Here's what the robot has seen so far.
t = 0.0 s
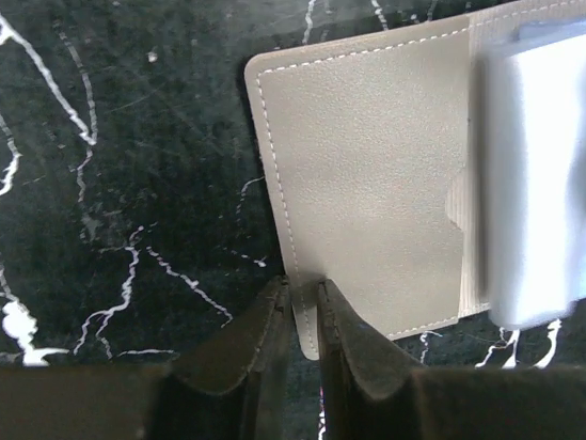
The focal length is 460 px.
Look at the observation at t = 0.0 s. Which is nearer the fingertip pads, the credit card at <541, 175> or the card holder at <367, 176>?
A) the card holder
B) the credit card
A) the card holder
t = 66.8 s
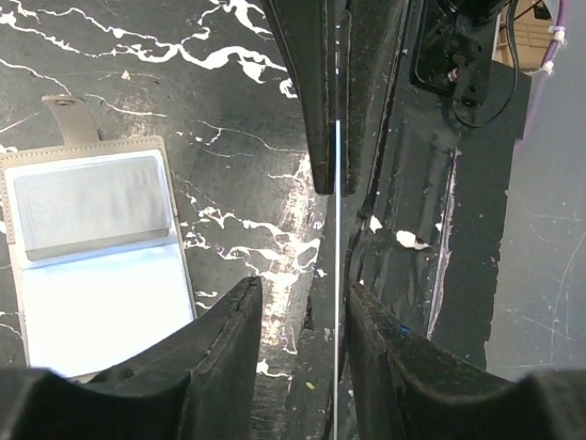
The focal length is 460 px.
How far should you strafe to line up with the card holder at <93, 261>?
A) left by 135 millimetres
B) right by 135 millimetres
A) left by 135 millimetres
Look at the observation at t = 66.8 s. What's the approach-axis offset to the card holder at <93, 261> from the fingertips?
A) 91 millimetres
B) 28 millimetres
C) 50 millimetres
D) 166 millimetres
A) 91 millimetres
